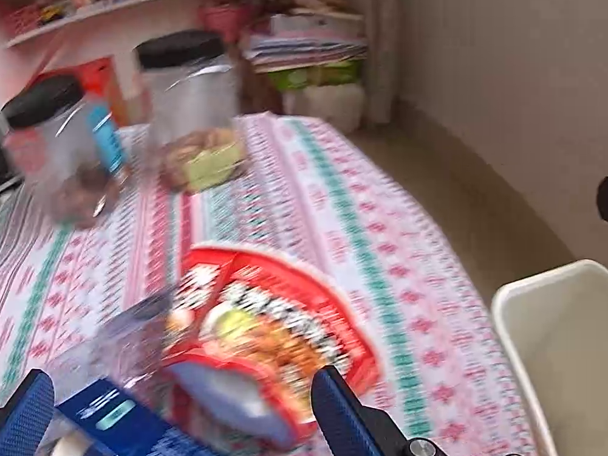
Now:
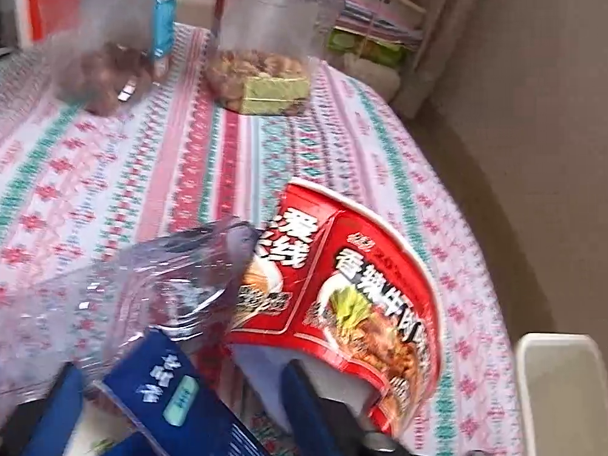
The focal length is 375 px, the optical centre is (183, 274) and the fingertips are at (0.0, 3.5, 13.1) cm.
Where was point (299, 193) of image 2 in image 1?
[198, 253]
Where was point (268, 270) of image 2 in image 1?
[181, 315]
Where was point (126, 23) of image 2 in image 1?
[79, 154]
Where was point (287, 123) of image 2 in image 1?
[233, 187]
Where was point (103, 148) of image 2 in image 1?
[91, 255]
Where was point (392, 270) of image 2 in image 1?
[279, 285]
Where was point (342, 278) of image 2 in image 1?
[227, 304]
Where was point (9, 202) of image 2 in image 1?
[29, 313]
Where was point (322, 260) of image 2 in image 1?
[216, 296]
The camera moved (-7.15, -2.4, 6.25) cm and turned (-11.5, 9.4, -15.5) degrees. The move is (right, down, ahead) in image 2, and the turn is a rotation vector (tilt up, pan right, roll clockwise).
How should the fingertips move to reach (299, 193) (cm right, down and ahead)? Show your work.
Match in image 1: (198, 253)
Lens distortion: small
Corrected for the turn = (198, 253) rotated by (11.5, -9.4, 15.5) degrees = (152, 173)
Disparity in x = 152 - 299 = -147 px
Pixels from centre = 152 - 183 = -31 px
Depth = (focal length * move right - pixels from centre * move ahead) / disparity = (375 * (-7.15) - (-31) * 6.25) / (-147) = (-2681.25 - (-193.75)) / (-147) = -2487.5 / (-147) = 16.9 cm
Right of the camera ~ 5.5 cm
Down from the camera ~ -3.9 cm
From the fingertips = (right, down, depth) - fingertips = (5.5, -3.9, 16.9) - (0.0, 3.5, 13.1) = (5.5, -7.4, 3.8) cm
Would closing now pinch that exact spot? no
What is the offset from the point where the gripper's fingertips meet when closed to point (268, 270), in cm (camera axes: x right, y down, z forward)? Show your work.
Match in image 1: (181, 315)
Lens distortion: small
Corrected for the turn = (181, 315) rotated by (11.5, -9.4, 15.5) degrees = (119, 230)
Disparity in x = 119 - 268 = -149 px
Pixels from centre = 119 - 183 = -64 px
Depth = (focal length * move right - pixels from centre * move ahead) / disparity = (375 * (-7.15) - (-64) * 6.25) / (-149) = (-2681.25 - (-400)) / (-149) = -2281.25 / (-149) = 15.3 cm
Right of the camera = (x - centre x) * depth / focal length = (268 - 183) * 15.3 / 375 = 3.5 cm
Down from the camera = (y - centre y) * depth / focal length = (270 - 274) * 15.3 / 375 = -0.2 cm
From the fingertips = (right, down, depth) - fingertips = (3.5, -0.2, 15.3) - (0.0, 3.5, 13.1) = (3.5, -3.7, 2.2) cm
Would closing now pinch that exact spot? no
